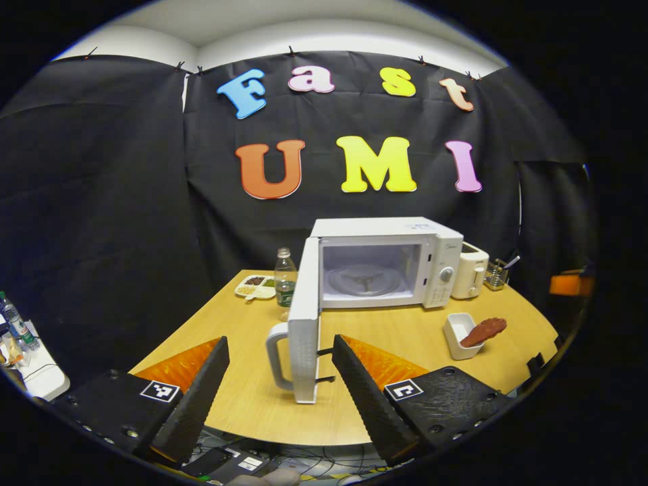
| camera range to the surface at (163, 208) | 68 cm |
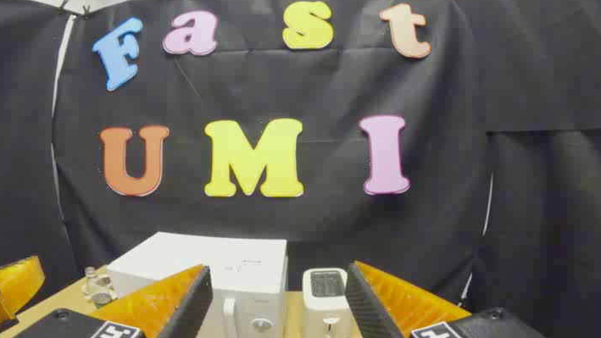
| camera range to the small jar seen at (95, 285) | 49 cm |
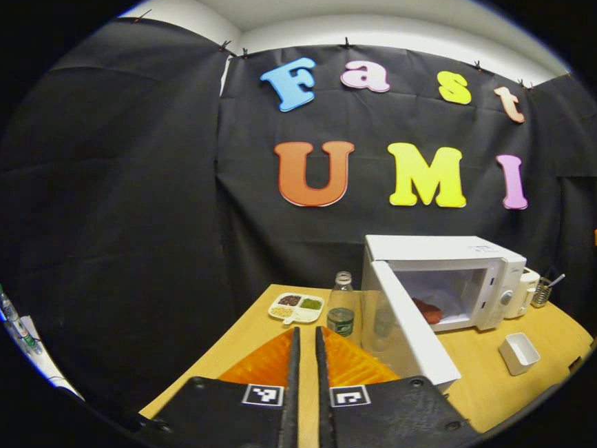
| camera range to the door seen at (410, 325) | 18 cm |
